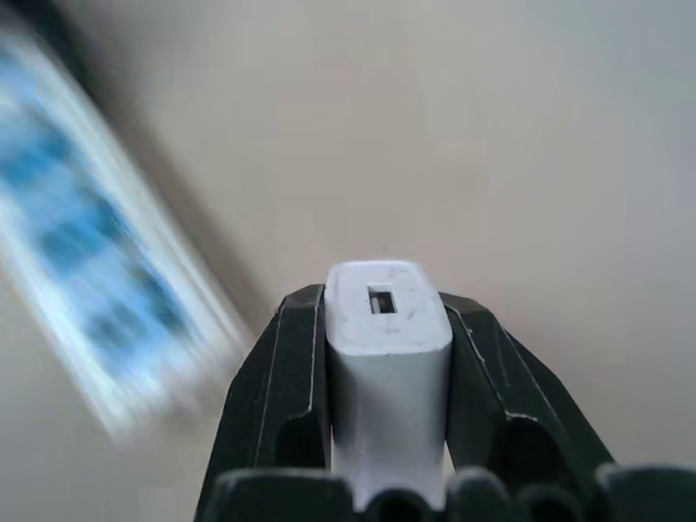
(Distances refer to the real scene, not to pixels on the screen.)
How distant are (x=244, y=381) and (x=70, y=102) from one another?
18.5 centimetres

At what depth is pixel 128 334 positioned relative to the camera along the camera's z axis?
0.527 feet

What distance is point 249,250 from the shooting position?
0.630 feet

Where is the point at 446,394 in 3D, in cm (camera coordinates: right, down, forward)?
(1.9, 2.4, 7.7)

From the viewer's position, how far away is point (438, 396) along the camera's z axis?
7.5 centimetres

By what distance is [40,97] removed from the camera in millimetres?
185

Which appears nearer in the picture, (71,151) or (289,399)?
(289,399)

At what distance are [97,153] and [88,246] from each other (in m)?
0.043

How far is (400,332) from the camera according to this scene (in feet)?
0.243

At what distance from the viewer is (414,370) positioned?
0.072 m

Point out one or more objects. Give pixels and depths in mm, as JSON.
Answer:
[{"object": "white charger", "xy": [388, 360], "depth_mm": 70}]

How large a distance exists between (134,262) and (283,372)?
12.8 cm

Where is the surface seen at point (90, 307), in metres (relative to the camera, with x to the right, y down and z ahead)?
(-0.095, 0.018, 0.161)

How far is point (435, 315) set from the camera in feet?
0.255

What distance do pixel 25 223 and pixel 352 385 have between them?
16.3 cm

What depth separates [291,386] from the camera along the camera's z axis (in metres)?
0.062

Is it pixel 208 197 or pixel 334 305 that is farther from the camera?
pixel 208 197
